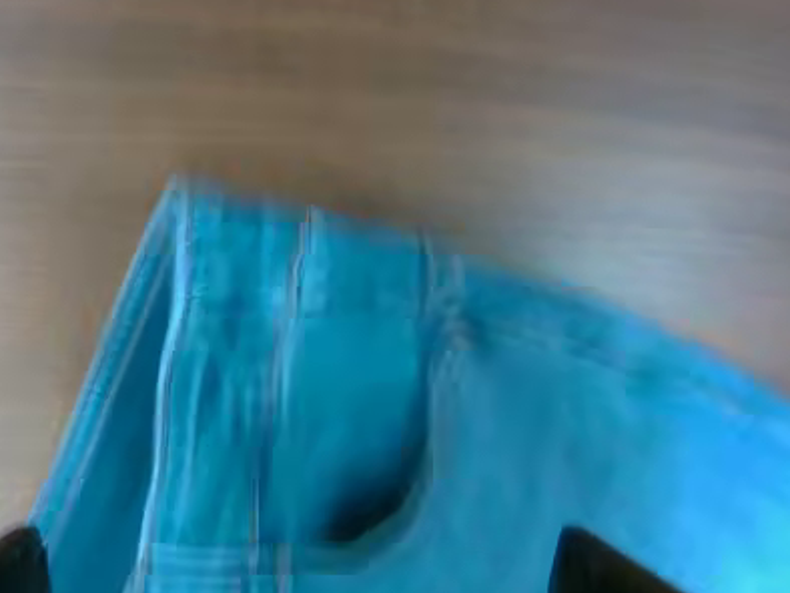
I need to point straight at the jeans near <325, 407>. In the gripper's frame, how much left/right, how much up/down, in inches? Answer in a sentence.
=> To line the gripper up with the jeans near <325, 407> in its own frame, it should move 0.3 in to the right and 2.0 in down.
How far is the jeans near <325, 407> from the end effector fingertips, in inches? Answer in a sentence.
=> The jeans near <325, 407> is located 5.0 in from the end effector's fingertips.
